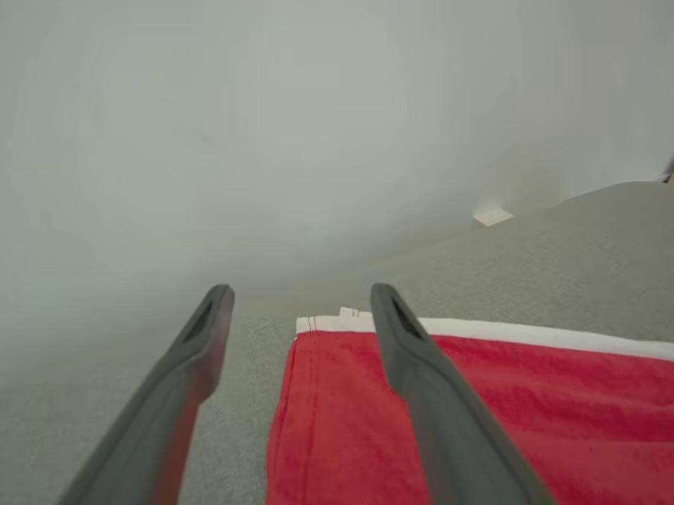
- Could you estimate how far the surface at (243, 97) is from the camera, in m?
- around 0.398 meters
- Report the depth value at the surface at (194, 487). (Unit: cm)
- around 19.1 centimeters
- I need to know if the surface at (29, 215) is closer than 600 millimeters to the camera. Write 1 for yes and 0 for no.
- 1
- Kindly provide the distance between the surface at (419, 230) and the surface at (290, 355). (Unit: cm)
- around 45.2 centimeters
